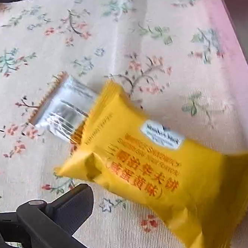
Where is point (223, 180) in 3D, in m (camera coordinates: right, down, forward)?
(0.053, 0.031, 0.141)

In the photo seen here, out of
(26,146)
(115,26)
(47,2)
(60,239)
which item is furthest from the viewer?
(47,2)

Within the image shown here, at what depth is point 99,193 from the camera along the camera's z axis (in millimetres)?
183

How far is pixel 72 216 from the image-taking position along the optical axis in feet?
0.385

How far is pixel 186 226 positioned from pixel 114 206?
56 millimetres

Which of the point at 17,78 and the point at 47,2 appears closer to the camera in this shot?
the point at 17,78

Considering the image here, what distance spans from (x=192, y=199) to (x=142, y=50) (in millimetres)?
154

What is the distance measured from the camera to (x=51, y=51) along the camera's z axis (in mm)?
265

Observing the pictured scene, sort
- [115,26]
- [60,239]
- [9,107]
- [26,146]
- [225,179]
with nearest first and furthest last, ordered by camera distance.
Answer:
[60,239] → [225,179] → [26,146] → [9,107] → [115,26]

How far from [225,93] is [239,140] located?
4.2 cm

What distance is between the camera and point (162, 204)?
0.452 feet

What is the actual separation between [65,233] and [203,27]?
0.234m

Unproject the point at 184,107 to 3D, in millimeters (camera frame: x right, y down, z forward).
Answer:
(46, -13, 208)

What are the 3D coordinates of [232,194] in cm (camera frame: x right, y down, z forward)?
(6.0, 4.0, 14.4)

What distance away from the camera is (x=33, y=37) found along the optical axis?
0.925ft

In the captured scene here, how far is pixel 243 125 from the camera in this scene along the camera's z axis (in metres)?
0.187

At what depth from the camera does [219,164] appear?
0.465 feet

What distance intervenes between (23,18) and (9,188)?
207mm

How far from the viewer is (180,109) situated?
0.208 metres

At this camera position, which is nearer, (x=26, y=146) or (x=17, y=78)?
(x=26, y=146)

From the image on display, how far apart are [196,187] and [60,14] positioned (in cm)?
24.8

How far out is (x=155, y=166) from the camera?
0.145 meters

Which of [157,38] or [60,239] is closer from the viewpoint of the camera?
[60,239]
